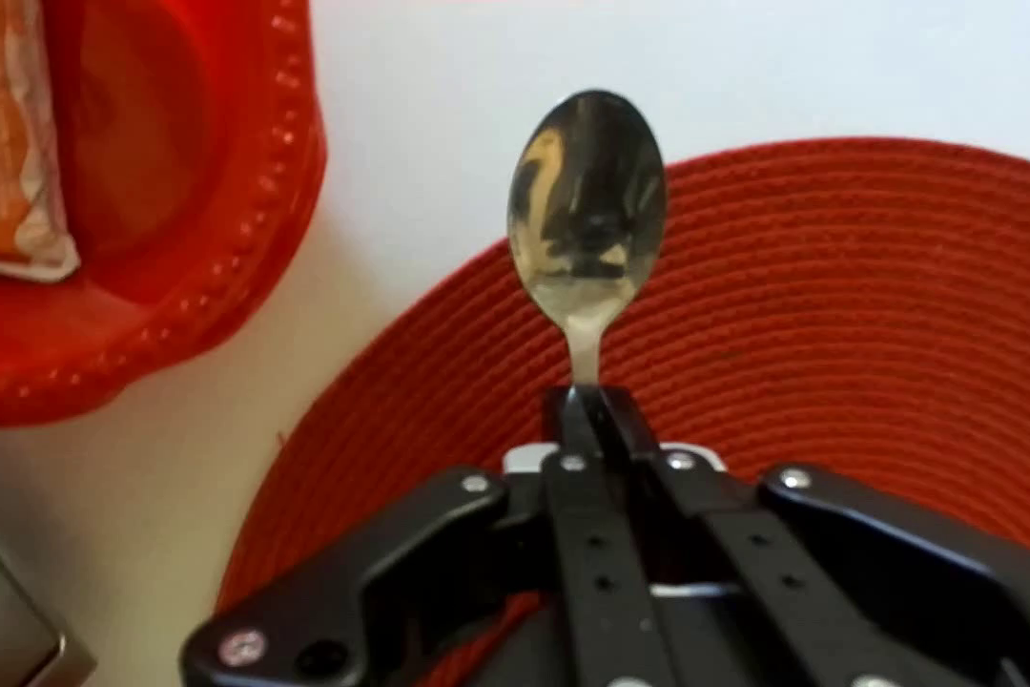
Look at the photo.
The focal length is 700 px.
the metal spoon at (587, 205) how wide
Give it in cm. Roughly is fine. ~4cm.
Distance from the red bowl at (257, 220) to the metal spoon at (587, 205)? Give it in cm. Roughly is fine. ~7cm.
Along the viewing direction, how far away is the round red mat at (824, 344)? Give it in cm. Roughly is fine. ~20cm.
